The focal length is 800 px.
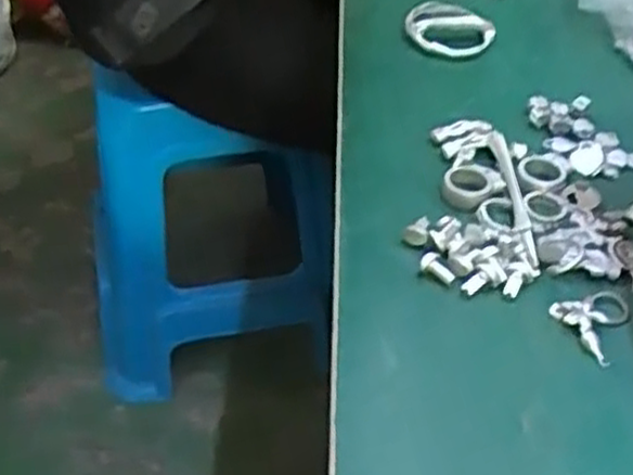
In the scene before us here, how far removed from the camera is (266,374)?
1.164 meters

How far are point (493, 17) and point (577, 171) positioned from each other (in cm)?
18.3

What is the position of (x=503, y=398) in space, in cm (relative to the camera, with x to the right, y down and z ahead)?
(7.5, 6.5, 32.0)

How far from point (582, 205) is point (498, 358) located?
121mm

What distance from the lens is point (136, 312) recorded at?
3.743ft

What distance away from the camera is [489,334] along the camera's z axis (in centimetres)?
34.9

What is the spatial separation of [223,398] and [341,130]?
78.8 centimetres

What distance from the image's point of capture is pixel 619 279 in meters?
0.379

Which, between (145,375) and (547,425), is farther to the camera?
(145,375)

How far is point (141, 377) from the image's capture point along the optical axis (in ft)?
3.862

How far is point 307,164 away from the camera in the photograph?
1.014 metres

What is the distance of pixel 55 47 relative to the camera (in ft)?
6.490

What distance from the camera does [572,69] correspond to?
1.737 ft

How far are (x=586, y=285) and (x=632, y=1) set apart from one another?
29.6cm

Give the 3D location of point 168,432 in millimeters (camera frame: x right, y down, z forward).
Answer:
(-218, 286, 1175)

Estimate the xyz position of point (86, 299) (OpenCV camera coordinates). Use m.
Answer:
(-0.417, 0.113, 1.453)

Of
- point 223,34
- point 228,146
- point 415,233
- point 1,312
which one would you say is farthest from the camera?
point 1,312

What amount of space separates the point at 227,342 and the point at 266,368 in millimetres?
69

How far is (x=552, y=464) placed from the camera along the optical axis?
0.303 meters

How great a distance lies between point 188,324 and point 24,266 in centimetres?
46.9

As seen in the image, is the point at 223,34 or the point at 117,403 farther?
the point at 117,403

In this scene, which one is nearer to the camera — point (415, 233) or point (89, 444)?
point (415, 233)

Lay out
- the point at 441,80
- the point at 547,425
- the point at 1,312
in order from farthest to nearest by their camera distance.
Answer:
the point at 1,312
the point at 441,80
the point at 547,425
